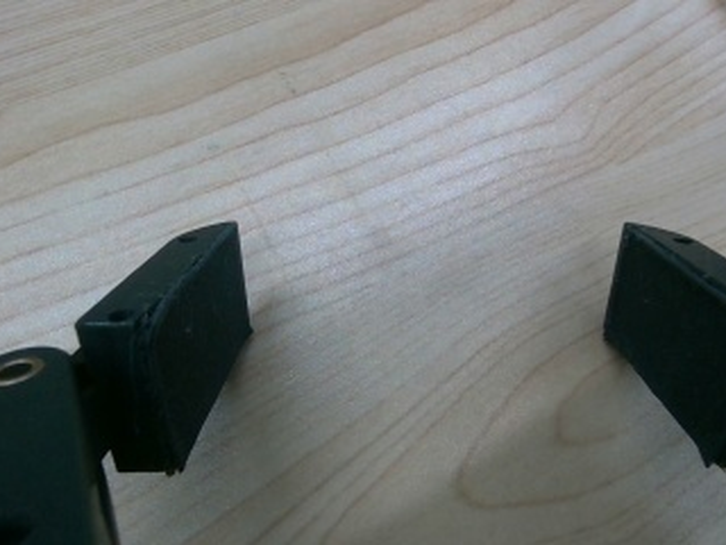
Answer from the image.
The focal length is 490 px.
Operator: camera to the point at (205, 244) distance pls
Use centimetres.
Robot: I'd say 8.4 cm.
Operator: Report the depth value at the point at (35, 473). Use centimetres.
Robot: That's 5.1 cm.
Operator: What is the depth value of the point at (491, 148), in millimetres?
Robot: It's roughly 121 mm from the lens.
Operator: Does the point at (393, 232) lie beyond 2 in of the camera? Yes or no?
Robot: yes
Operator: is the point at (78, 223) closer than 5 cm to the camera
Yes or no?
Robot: no
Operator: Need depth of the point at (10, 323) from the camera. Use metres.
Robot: About 0.108 m.
